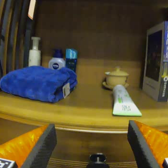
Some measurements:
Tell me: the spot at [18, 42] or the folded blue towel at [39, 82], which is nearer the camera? The folded blue towel at [39, 82].
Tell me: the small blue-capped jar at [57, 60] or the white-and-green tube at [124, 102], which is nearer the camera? The white-and-green tube.
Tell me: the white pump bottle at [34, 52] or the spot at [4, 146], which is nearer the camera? The spot at [4, 146].
